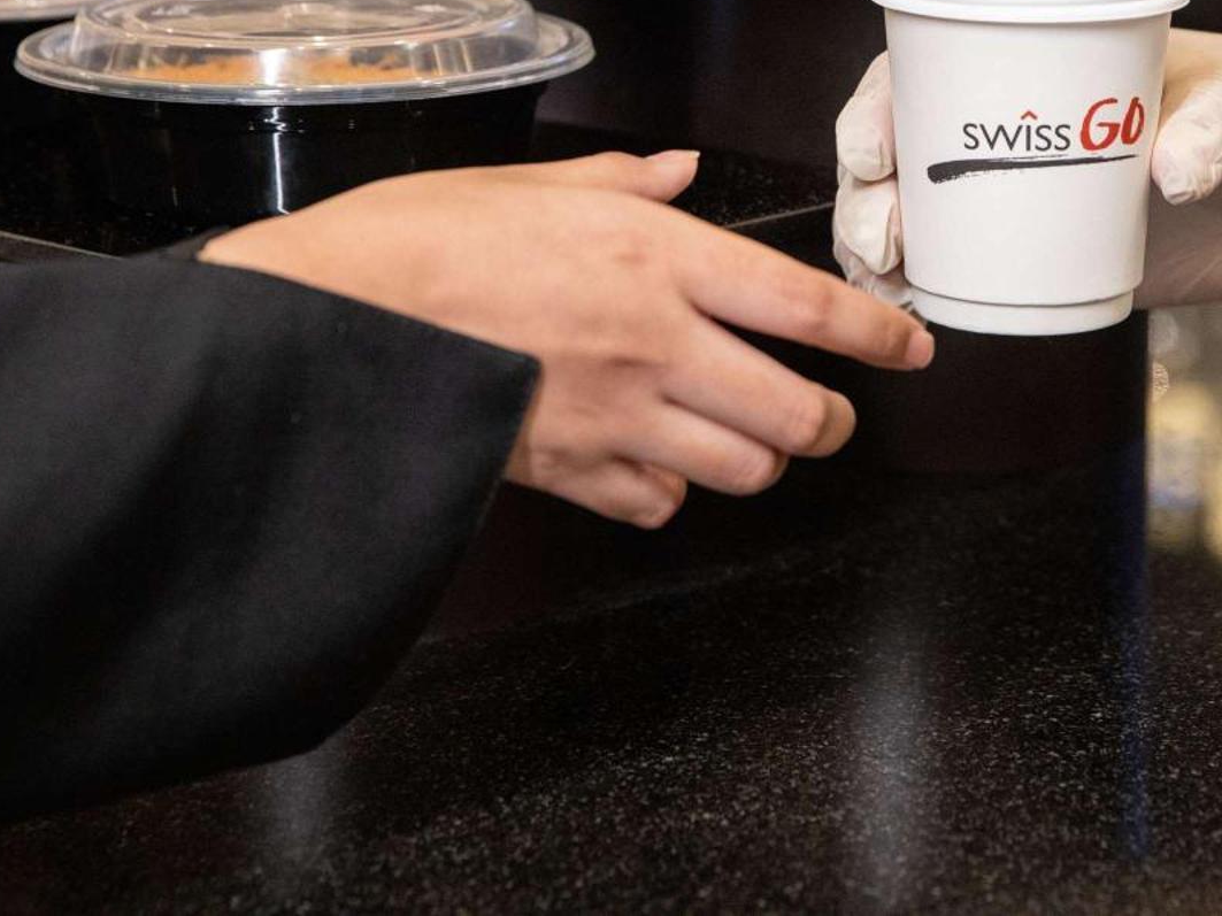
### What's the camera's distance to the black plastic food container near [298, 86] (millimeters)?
1206 mm

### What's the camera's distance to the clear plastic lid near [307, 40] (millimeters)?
1221 mm

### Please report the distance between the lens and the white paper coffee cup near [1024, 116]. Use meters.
1.081 m

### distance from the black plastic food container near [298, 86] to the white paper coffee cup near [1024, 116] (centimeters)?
24.0 cm

